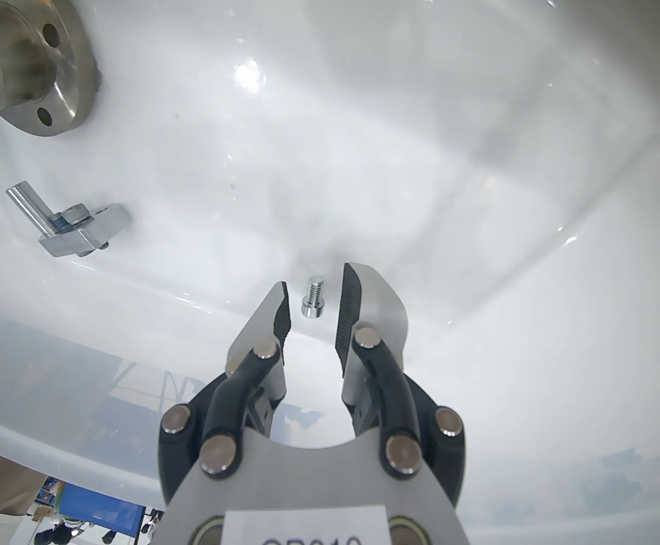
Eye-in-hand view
From the look of it, point (436, 137) is 3.5 inches from the camera.
The distance from the camera to point (215, 399) is 2.7 inches.
The difference in camera distance, point (517, 300) minus point (175, 49), is 2.2 inches.
Between point (573, 430) and point (136, 27), the one more in the foreground is point (136, 27).
The distance from the camera to point (351, 130) is 3.6 inches.
The straight-line distance between point (351, 130) and point (136, 27) is 3.2 inches.
